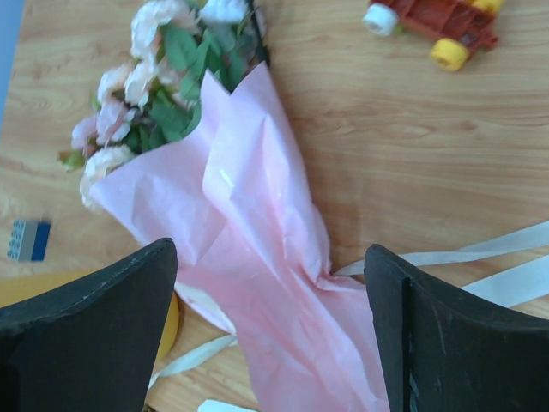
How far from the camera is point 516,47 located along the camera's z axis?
287 millimetres

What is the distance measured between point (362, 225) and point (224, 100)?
171 mm

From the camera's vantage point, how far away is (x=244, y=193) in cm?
32.6

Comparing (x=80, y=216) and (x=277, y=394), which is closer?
(x=277, y=394)

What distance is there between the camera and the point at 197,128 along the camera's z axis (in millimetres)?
405

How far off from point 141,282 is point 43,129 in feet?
2.206

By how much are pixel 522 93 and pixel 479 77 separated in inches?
1.38

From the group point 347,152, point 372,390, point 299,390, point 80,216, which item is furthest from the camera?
point 80,216

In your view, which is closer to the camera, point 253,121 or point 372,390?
point 372,390

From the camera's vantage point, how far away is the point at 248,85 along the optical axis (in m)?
0.341

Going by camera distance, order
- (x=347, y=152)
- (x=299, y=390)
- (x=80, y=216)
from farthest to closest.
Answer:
(x=80, y=216)
(x=347, y=152)
(x=299, y=390)

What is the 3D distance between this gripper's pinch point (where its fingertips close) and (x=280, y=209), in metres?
0.169

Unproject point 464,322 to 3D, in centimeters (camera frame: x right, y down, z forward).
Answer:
(3.5, 2.1, 6.7)

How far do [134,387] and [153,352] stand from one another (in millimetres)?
17

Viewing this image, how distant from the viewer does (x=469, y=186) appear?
0.970 ft

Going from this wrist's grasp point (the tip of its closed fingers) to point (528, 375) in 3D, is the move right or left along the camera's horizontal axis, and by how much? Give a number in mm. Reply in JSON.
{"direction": "right", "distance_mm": 38}

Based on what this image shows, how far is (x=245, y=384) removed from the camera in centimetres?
38.9

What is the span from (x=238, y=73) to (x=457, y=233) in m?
0.264

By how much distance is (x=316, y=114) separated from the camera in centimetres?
37.5

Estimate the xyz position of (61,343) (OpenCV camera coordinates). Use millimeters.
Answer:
(-43, 28, 75)

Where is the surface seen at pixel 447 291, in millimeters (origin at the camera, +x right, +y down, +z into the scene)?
(44, 21, 91)

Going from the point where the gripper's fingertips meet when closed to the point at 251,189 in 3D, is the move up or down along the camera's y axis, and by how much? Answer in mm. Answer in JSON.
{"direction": "up", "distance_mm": 32}

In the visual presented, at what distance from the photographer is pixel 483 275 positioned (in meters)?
0.285

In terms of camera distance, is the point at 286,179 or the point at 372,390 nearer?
the point at 372,390

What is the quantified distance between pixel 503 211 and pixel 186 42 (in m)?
0.336

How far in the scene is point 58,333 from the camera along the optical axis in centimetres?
7.4

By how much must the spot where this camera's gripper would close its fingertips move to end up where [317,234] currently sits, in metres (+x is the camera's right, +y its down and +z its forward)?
(0.039, 0.007, 0.160)
